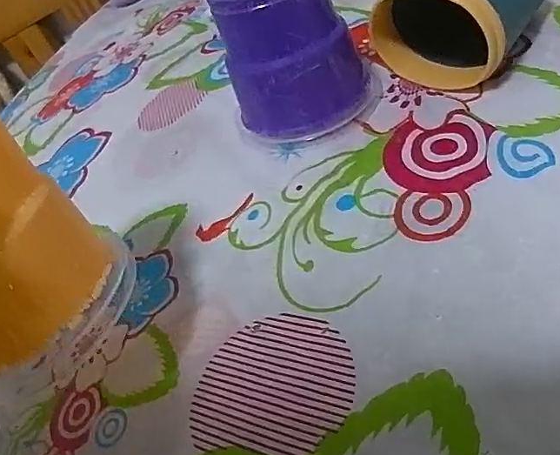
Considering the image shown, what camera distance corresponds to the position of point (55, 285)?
0.15m

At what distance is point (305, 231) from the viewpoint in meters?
0.21

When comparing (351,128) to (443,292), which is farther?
(351,128)

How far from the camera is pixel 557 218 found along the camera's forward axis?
17.5 cm

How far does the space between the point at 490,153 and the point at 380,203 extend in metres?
0.05

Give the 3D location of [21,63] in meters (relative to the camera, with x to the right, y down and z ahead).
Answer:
(-0.444, -0.299, 0.820)

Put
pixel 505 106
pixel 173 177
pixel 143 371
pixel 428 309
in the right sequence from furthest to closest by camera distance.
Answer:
pixel 173 177, pixel 505 106, pixel 143 371, pixel 428 309

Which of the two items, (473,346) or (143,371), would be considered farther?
(143,371)

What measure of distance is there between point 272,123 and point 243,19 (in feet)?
0.18

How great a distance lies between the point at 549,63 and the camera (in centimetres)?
24.3

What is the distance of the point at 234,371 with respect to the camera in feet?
0.59

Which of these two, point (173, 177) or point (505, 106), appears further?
point (173, 177)

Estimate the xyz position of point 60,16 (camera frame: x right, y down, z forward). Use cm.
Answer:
(-35.2, -34.9, 76.6)

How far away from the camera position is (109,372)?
204 millimetres

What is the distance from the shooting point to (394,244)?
19.5cm

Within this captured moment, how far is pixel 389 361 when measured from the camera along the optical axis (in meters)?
0.16

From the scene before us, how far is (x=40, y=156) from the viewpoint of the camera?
0.39 metres

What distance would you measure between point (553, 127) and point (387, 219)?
0.09 m

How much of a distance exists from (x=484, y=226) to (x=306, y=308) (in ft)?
0.23

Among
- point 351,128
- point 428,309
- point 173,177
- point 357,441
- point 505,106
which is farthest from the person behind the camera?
point 173,177

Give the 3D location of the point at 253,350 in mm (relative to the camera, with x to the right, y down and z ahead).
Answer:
(-10, 43, 185)

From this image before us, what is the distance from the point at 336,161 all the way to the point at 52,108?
13.02 inches

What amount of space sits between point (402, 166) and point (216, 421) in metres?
0.13
